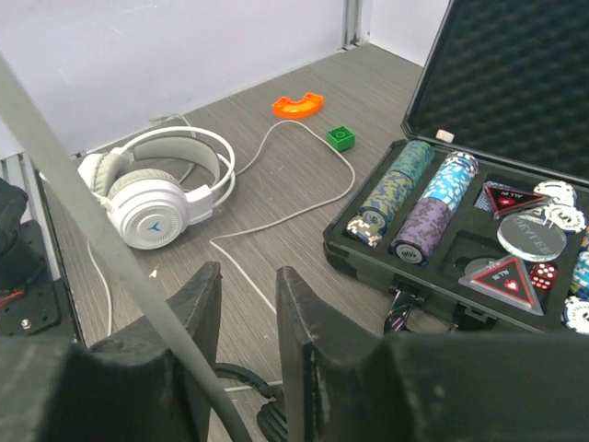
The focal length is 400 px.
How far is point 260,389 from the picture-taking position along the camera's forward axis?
34.9 centimetres

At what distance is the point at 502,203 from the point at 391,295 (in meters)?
0.154

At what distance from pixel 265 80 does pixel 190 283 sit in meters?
0.772

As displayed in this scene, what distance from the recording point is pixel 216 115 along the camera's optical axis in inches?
28.27

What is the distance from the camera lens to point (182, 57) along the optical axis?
2.457ft

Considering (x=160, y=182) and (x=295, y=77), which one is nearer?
(x=160, y=182)

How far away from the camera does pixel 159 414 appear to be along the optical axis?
57 millimetres

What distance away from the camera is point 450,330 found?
38.5 centimetres

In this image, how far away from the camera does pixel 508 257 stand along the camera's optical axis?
1.347ft

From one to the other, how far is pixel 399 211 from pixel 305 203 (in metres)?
0.138

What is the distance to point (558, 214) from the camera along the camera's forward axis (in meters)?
0.439

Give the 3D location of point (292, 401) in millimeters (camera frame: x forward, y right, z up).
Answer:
(90, -1, -41)

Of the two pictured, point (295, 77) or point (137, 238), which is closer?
point (137, 238)

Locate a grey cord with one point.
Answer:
(56, 176)

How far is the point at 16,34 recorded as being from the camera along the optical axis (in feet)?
1.882

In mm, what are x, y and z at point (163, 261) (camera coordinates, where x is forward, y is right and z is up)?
(491, -167, -52)

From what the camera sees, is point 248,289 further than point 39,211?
No

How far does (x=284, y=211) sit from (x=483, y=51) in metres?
0.325
